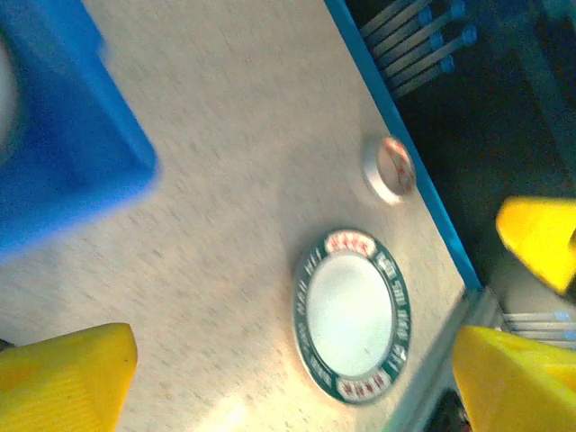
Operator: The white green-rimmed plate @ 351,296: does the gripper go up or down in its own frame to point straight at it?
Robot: down
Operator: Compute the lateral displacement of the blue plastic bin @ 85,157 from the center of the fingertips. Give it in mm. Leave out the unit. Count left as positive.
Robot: +132
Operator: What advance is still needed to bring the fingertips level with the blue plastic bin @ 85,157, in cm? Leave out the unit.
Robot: 14.2
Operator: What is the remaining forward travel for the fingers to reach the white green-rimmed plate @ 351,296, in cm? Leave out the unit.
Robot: 24.1
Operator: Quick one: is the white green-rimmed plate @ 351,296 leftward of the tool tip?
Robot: No.
